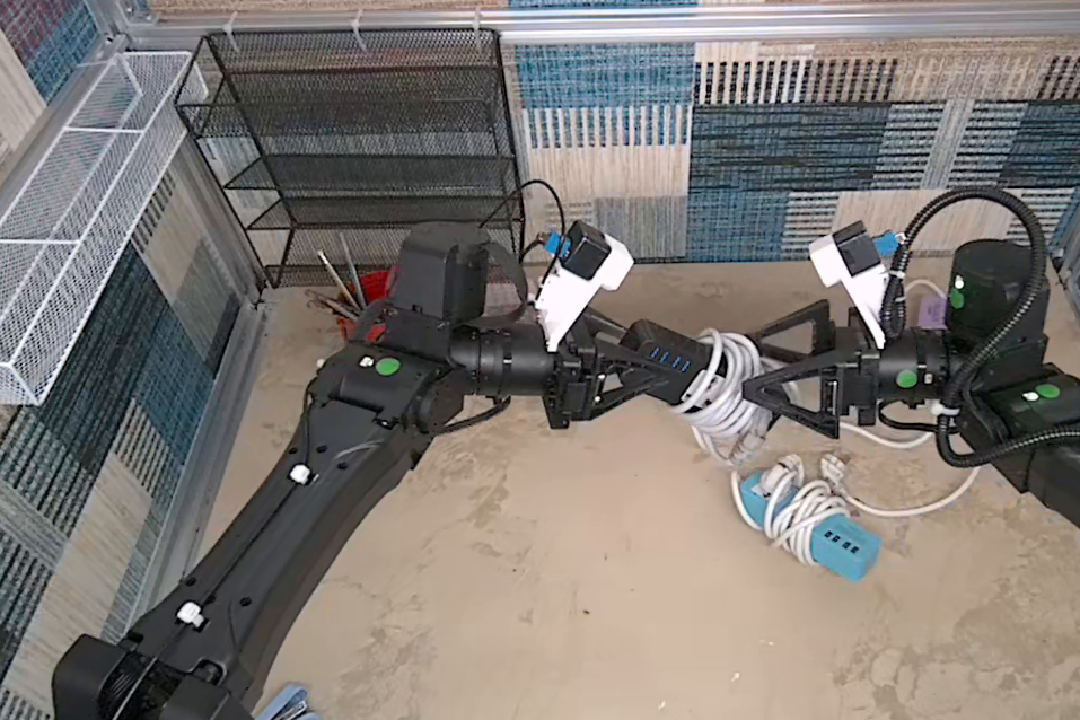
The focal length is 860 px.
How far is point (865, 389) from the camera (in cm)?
65.0
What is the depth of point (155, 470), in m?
1.025
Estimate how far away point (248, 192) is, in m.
1.152
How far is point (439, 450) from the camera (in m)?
1.043
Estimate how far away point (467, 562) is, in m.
0.958
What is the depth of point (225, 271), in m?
1.201
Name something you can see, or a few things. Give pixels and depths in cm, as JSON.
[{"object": "black wire mesh shelf", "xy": [309, 135], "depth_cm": 110.2}, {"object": "white cord on teal strip", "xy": [781, 502], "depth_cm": 91.5}, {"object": "teal power strip", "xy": [842, 547], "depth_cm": 88.9}, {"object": "white wire mesh basket", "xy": [10, 325], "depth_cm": 72.0}]
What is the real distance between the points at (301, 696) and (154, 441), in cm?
38.3
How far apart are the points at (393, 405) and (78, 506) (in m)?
0.550
